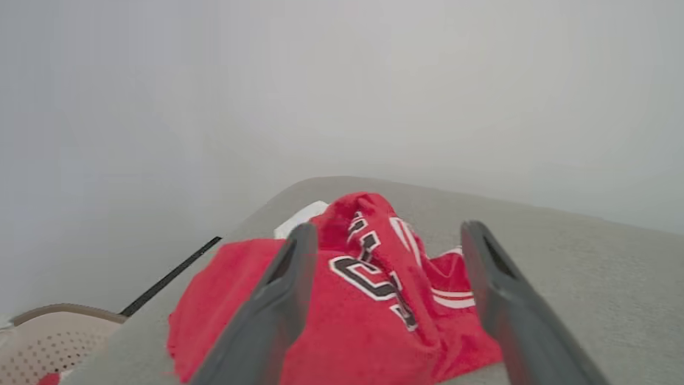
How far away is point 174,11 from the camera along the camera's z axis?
0.72 m

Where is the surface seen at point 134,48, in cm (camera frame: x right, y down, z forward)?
(-37.0, -25.9, 68.6)

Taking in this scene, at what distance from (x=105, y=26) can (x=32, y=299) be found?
460 millimetres

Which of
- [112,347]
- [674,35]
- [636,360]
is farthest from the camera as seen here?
[674,35]

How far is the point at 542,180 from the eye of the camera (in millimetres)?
589

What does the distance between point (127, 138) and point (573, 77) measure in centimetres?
77.6

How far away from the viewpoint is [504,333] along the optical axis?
0.236 feet

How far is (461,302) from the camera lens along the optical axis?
0.972 ft

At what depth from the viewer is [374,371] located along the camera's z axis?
0.21 meters

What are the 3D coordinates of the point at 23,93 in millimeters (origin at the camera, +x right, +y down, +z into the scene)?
(-456, -143, 558)

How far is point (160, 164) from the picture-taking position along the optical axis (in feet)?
2.62

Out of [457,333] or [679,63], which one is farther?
[679,63]

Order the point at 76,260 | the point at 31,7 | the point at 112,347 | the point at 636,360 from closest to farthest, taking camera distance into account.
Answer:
the point at 636,360 → the point at 112,347 → the point at 31,7 → the point at 76,260

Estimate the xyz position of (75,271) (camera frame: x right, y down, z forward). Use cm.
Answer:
(-46.6, 13.8, 69.6)

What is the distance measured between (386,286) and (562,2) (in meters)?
0.49

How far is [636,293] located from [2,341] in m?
0.84

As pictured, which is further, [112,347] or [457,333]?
[112,347]

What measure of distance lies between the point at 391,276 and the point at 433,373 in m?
0.07

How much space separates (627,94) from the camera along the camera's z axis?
0.48 meters

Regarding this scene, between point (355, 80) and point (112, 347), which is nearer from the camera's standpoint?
point (112, 347)

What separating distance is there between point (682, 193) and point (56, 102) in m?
1.00

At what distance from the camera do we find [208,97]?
78.8 cm

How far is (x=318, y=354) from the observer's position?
0.701 feet
